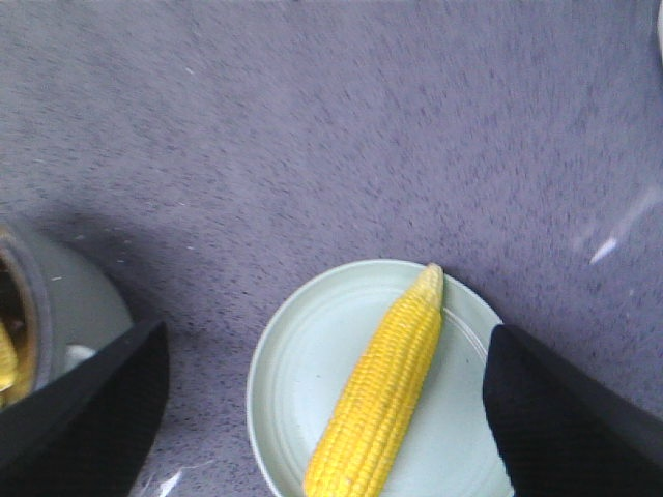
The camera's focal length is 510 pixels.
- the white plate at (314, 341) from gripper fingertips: 28.4 centimeters
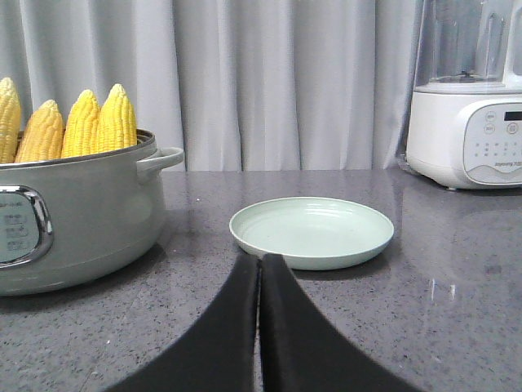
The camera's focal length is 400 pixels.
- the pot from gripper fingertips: 30.4 centimeters
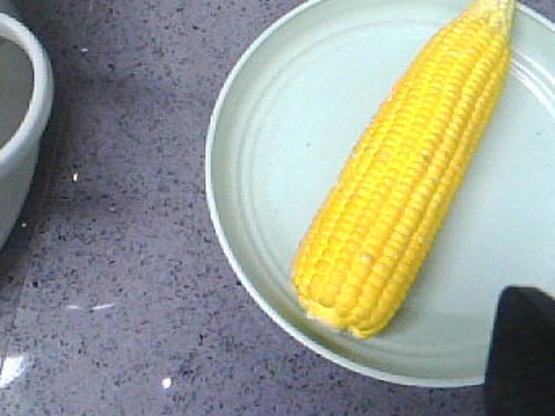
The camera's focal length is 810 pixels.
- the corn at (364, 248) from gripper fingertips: 22.4 centimeters
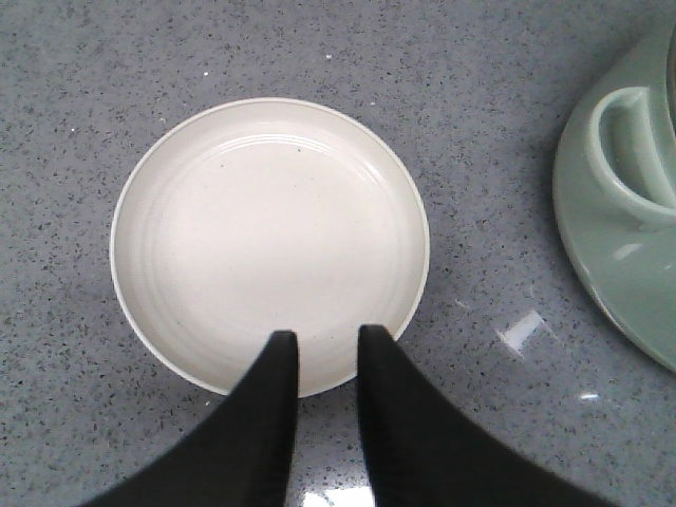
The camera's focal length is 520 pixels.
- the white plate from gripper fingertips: 24.1 centimeters
